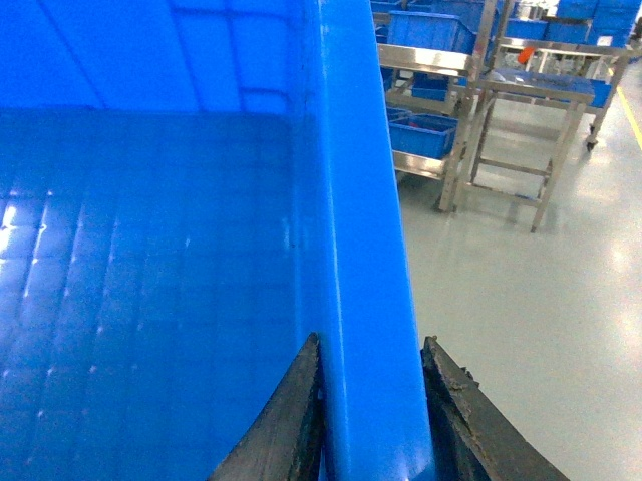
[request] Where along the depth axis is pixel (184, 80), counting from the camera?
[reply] Pixel (184, 80) sits about 0.258 m away.
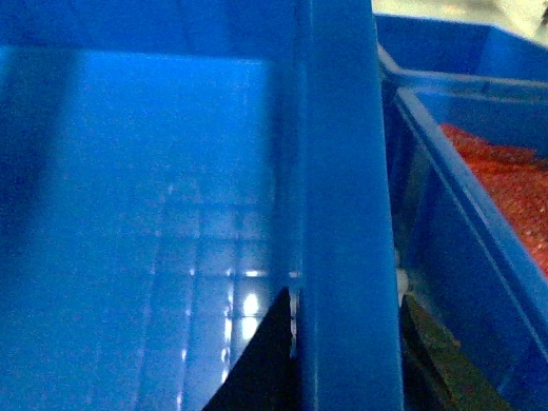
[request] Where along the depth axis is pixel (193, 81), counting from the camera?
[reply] Pixel (193, 81) sits about 0.281 m away.
